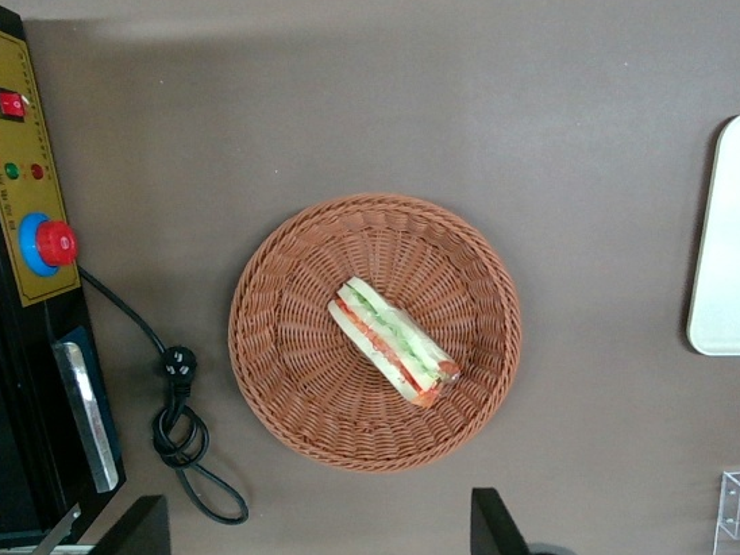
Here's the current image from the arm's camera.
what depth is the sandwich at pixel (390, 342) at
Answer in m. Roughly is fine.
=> 0.48 m.
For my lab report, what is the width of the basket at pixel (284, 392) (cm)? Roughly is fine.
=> 29 cm.
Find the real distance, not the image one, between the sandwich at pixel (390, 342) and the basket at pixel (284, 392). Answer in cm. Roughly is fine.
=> 15 cm.
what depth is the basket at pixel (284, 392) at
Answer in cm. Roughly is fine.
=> 56 cm.
